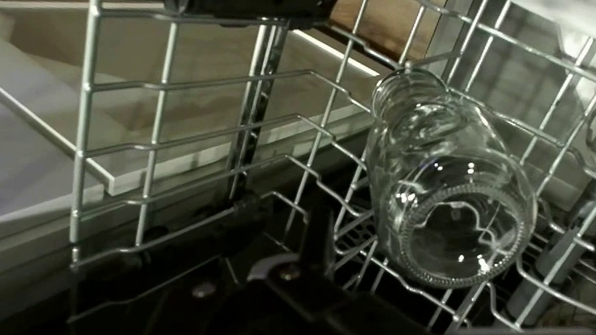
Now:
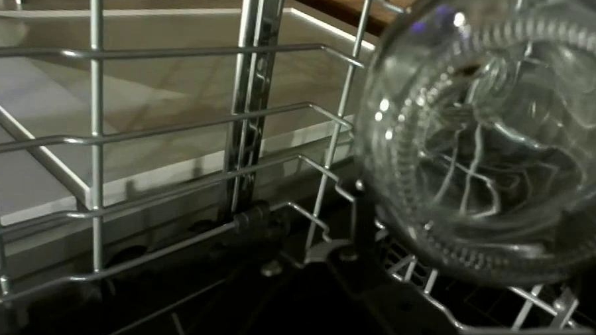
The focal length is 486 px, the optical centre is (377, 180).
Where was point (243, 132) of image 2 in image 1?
[245, 138]
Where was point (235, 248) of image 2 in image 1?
[232, 228]
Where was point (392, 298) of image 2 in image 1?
on the gripper
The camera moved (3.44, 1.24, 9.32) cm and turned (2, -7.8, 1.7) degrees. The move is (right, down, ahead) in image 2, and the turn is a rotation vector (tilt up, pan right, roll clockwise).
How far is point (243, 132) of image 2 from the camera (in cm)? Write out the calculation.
In image 1: (245, 138)
Lens distortion: small
Corrected for the turn = (245, 138) rotated by (-2, 7.8, -1.7) degrees = (313, 159)
Disparity in x = 313 - 243 = 70 px
Pixels from centre = 313 - 377 = -64 px
Depth = (focal length * move right - pixels from centre * move ahead) / disparity = (486 * 3.44 - (-64) * 9.32) / 70 = (1671.84 - (-596.48)) / 70 = 2268.32 / 70 = 32.4 cm
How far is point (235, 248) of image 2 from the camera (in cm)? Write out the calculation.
In image 1: (232, 228)
Lens distortion: small
Corrected for the turn = (232, 228) rotated by (-2, 7.8, -1.7) degrees = (303, 247)
Disparity in x = 303 - 235 = 68 px
Pixels from centre = 303 - 377 = -74 px
Depth = (focal length * move right - pixels from centre * move ahead) / disparity = (486 * 3.44 - (-74) * 9.32) / 68 = (1671.84 - (-689.68)) / 68 = 2361.52 / 68 = 34.7 cm
